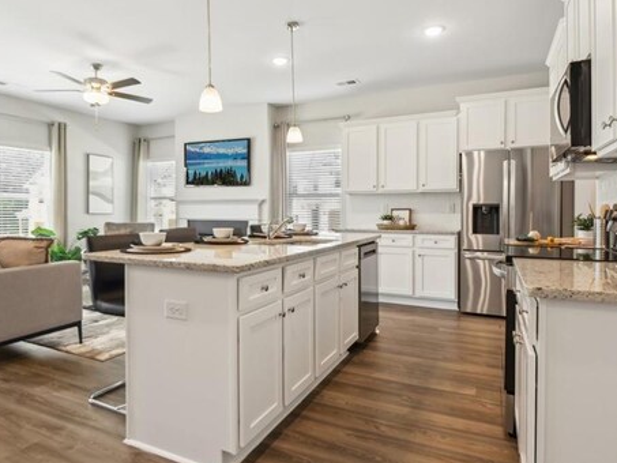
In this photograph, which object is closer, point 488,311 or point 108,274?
point 108,274

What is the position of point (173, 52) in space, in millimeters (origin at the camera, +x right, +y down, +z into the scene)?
(-1407, -1861, 4349)

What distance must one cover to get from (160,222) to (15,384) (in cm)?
544

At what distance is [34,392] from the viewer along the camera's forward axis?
8.73ft

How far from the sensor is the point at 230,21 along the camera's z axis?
3.66m

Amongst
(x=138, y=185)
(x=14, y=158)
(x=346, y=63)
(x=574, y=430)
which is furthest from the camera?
(x=138, y=185)

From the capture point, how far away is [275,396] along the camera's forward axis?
225 centimetres

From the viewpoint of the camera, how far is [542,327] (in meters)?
1.46

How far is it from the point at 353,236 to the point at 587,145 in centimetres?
194

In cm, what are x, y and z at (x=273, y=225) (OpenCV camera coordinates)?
(-29, -5, 346)

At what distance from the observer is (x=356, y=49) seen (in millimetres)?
4441

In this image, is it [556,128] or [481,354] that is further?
[481,354]

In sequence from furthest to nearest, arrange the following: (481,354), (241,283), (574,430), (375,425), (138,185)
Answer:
(138,185), (481,354), (375,425), (241,283), (574,430)

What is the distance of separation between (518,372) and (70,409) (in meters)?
2.41

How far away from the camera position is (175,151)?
25.2 feet

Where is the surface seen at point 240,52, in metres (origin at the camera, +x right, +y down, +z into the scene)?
(-0.72, -1.86, 4.41)

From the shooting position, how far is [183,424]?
6.58 feet

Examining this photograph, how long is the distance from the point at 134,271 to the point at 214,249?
1.78 feet

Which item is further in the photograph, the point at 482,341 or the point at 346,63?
the point at 346,63

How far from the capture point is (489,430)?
94.6 inches

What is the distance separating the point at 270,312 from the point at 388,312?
3.20m

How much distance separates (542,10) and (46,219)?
6764 millimetres

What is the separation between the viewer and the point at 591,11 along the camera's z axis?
203cm
